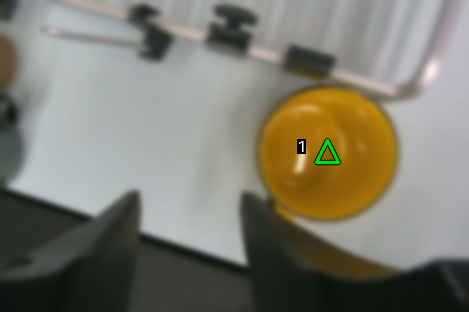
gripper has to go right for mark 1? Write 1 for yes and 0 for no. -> 1
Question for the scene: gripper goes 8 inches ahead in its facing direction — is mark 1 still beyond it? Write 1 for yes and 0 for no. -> 0
